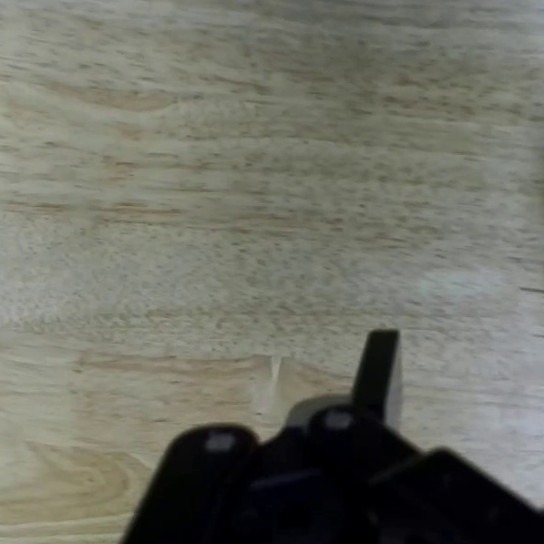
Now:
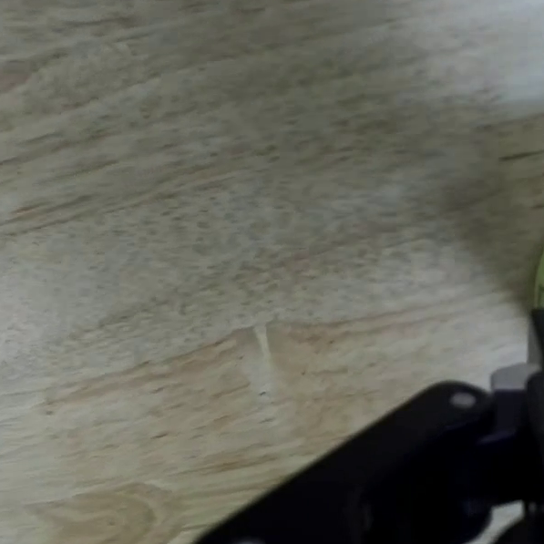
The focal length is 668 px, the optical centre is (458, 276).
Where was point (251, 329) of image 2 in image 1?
[268, 357]
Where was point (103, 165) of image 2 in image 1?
[200, 190]
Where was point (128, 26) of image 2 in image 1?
[260, 93]
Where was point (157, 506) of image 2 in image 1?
[134, 478]
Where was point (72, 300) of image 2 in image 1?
[133, 286]
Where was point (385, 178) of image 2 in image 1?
[421, 273]
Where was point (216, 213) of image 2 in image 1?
[275, 256]
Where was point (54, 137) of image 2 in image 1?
[169, 156]
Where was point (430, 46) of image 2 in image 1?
[492, 184]
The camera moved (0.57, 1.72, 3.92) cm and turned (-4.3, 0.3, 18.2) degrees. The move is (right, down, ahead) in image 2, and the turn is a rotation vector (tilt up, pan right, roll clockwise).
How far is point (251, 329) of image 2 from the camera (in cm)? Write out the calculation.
In image 1: (268, 357)
Lens distortion: small
Corrected for the turn = (268, 357) rotated by (4.3, -0.3, -18.2) degrees = (293, 363)
Disparity in x = 293 - 251 = 42 px
Pixels from centre = 293 - 458 = -165 px
Depth = (focal length · move right - pixels from centre · move ahead) / disparity = (668 · 0.57 - (-165) · 3.92) / 42 = (380.76 - (-646.8)) / 42 = 1027.56 / 42 = 24.5 cm
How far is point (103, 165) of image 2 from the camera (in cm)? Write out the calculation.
In image 1: (200, 190)
Lens distortion: small
Corrected for the turn = (200, 190) rotated by (4.3, -0.3, -18.2) degrees = (172, 226)
Disparity in x = 172 - 103 = 69 px
Pixels from centre = 172 - 458 = -286 px
Depth = (focal length · move right - pixels from centre · move ahead) / disparity = (668 · 0.57 - (-286) · 3.92) / 69 = (380.76 - (-1121.12)) / 69 = 1501.88 / 69 = 21.8 cm
